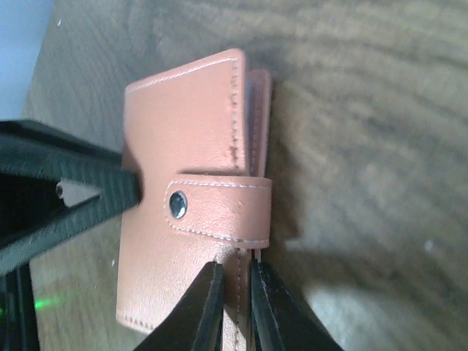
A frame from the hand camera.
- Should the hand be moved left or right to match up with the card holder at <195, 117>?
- Left
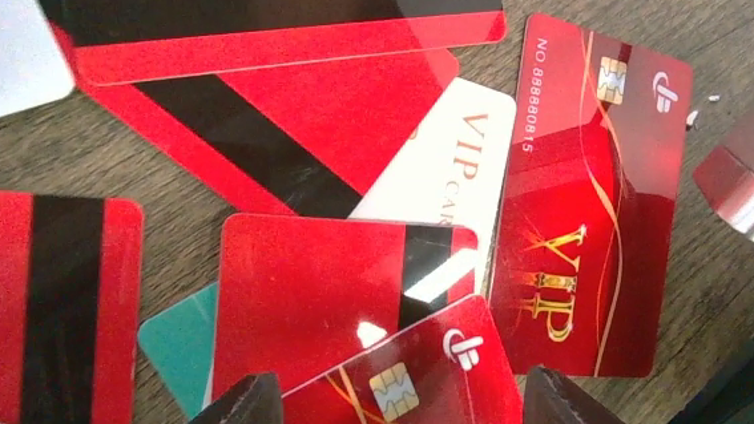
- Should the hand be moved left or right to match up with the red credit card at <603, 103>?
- Right
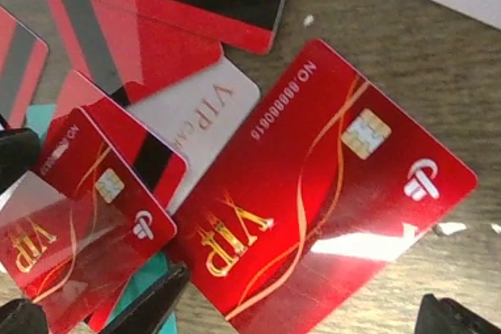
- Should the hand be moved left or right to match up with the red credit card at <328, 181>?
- Right
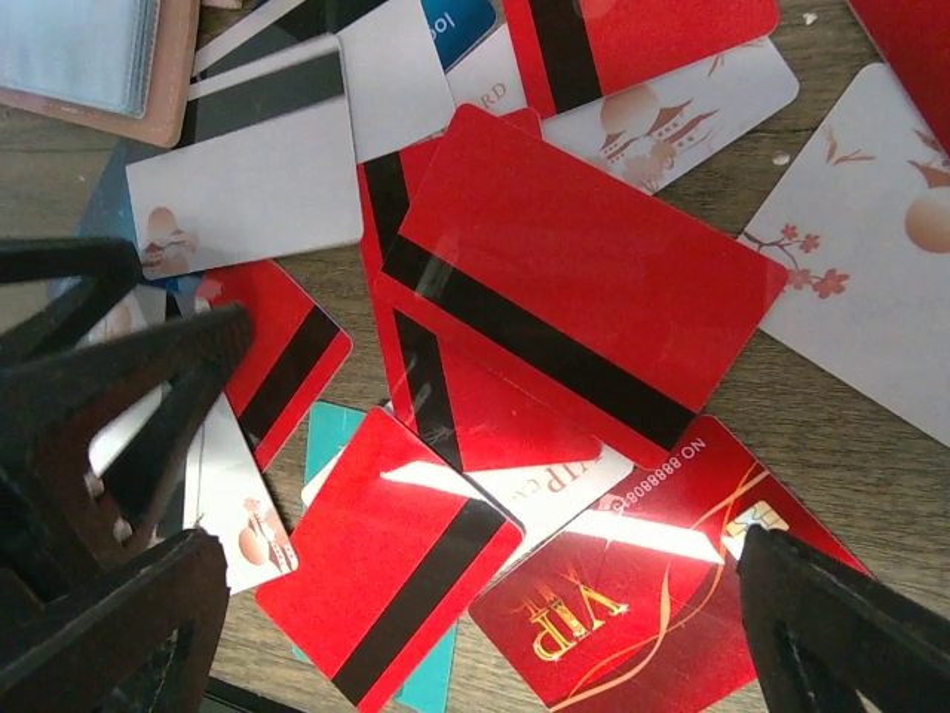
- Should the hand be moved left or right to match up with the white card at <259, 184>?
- Left
